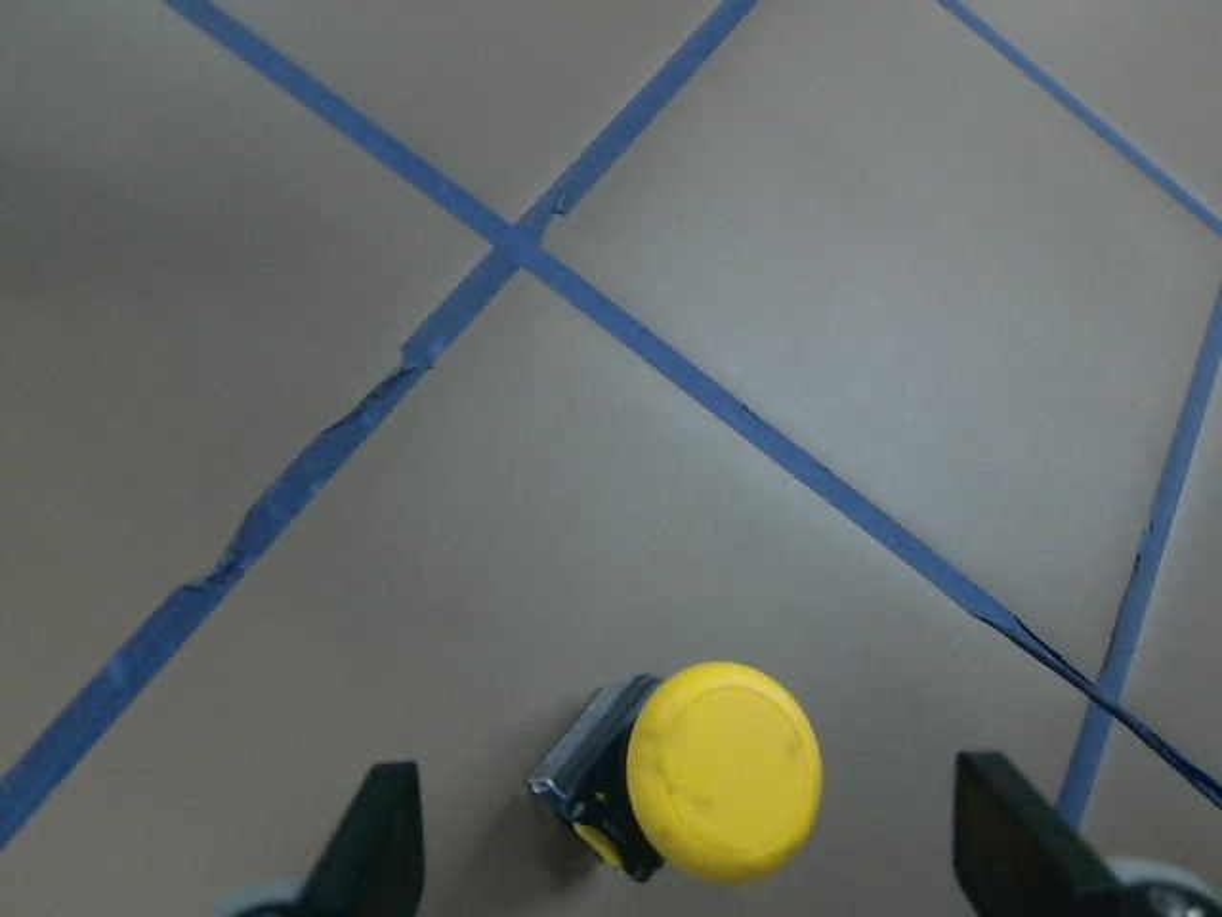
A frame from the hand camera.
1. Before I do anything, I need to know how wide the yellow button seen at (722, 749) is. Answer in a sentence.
The yellow button seen at (722, 749) is approximately 3.6 cm in width.
